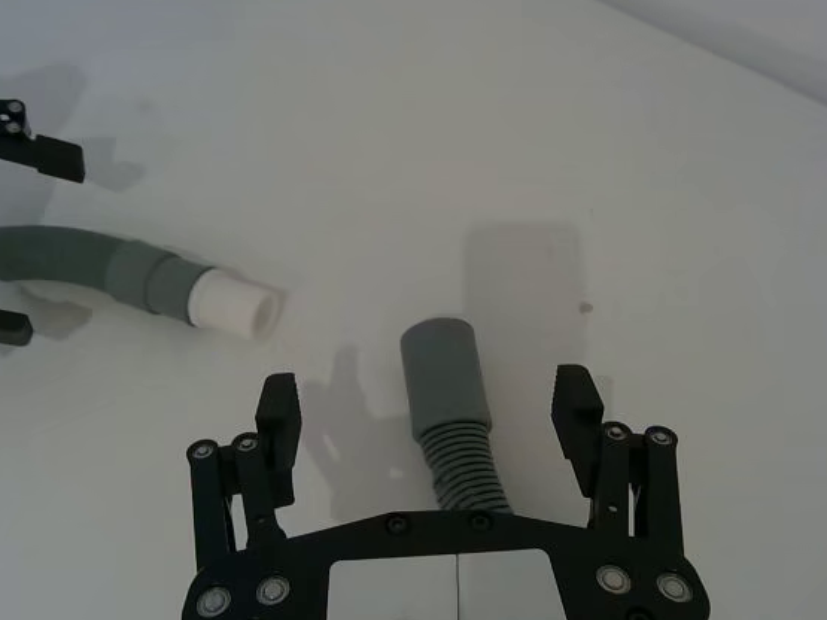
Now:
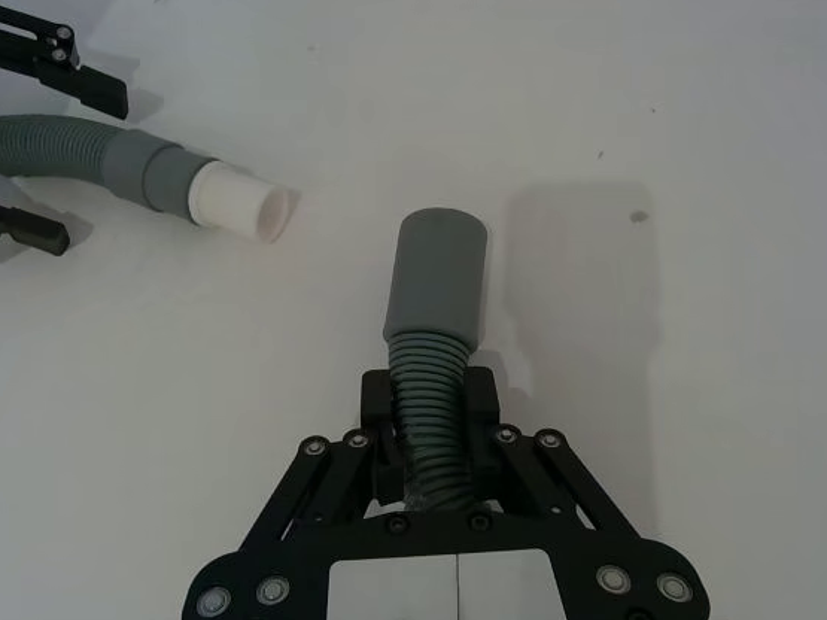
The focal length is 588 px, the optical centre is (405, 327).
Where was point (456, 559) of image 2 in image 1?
on the gripper
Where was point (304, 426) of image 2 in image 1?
[306, 511]
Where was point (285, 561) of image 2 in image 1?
on the gripper
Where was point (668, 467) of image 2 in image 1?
hidden
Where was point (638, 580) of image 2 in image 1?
on the gripper
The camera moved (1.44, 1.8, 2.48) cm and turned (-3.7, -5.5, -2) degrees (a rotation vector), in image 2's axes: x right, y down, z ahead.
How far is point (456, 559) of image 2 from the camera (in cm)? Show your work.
In image 1: it moves with the camera, so can't triangulate
Estimated depth ≈ 10.7 cm
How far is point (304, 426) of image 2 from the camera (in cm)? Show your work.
In image 1: (306, 511)
Lens distortion: small
Corrected for the turn = (306, 511) rotated by (3.7, 5.5, 2) degrees = (359, 466)
Parallax in x = 359 − 304 = 55 px
Pixels from centre = 359 − 405 = -46 px
Depth = (focal length × move right − pixels from centre × move ahead) ÷ parallax = (588 × 1.44 − (-46) × 2.48) ÷ 55 = (846.72 − (-114.08)) ÷ 55 = 960.8 ÷ 55 = 17.5 cm
